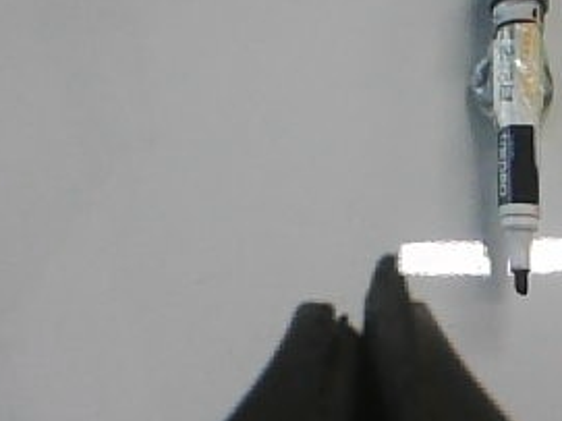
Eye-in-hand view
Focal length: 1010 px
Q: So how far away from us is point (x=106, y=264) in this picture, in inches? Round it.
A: 15 inches.
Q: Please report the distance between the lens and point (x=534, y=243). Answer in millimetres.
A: 373 millimetres.
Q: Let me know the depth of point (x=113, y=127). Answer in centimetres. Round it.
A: 39 centimetres.
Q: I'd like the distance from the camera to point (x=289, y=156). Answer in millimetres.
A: 382 millimetres.
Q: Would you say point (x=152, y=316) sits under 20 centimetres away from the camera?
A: No.
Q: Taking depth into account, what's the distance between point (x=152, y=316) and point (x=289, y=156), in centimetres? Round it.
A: 8 centimetres.
